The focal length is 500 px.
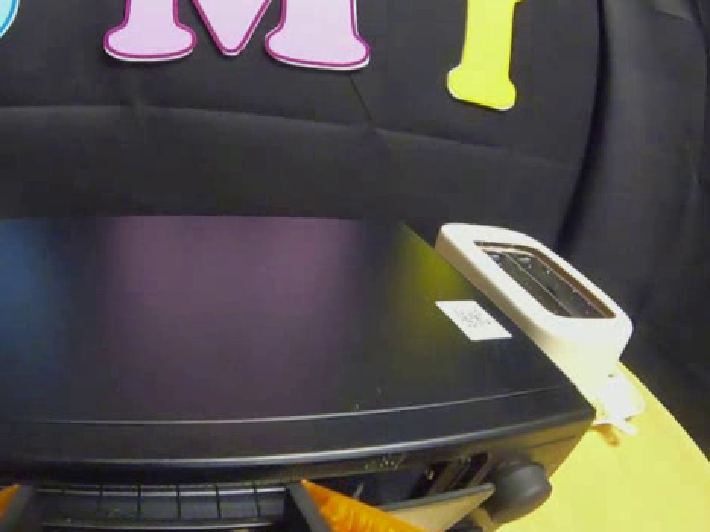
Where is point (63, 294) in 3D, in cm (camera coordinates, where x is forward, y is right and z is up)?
(19.4, -12.9, -1.4)

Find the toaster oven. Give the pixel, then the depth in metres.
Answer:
(189,341), 0.184 metres

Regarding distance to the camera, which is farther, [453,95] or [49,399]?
[453,95]

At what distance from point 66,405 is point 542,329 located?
12.73 inches

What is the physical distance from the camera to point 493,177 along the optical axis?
0.837 metres

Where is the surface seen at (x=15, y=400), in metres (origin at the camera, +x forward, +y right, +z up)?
(0.129, -0.108, -0.051)

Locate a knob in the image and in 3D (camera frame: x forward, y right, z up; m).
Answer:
[523, 484], at (0.193, 0.084, -0.102)

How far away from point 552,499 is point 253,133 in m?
0.581

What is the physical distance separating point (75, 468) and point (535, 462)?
0.191m

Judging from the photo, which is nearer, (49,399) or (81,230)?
(49,399)

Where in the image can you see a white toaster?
(542, 303)

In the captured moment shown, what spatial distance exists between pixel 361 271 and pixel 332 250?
0.096 ft

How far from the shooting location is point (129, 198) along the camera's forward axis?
23.31 inches

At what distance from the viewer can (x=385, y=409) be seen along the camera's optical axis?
172mm

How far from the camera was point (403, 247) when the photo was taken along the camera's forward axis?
1.058 ft

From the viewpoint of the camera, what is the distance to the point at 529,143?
848 mm

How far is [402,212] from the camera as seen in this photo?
0.780 metres

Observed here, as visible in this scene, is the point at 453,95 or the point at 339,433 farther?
the point at 453,95

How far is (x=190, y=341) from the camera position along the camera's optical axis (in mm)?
184

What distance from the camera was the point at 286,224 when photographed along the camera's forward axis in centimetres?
31.9
